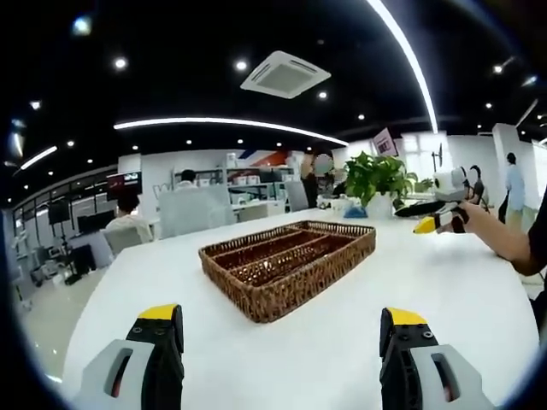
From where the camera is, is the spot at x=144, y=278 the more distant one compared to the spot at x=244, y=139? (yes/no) no
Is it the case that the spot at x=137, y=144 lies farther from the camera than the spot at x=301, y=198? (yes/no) yes
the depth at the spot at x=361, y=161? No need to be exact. about 757 mm
